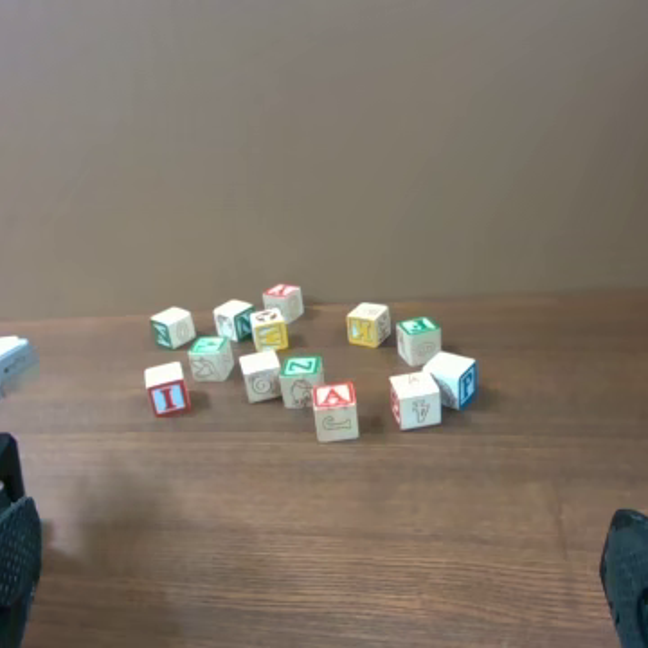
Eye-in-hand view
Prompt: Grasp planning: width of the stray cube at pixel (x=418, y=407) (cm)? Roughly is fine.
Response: approximately 3 cm

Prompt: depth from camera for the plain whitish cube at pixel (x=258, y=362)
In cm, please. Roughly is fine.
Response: approximately 48 cm

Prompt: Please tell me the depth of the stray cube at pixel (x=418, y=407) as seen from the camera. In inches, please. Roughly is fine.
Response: approximately 16 in

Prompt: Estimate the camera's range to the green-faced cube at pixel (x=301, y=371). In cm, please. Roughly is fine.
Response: approximately 46 cm

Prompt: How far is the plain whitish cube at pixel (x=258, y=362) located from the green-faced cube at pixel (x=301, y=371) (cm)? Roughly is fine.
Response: approximately 4 cm

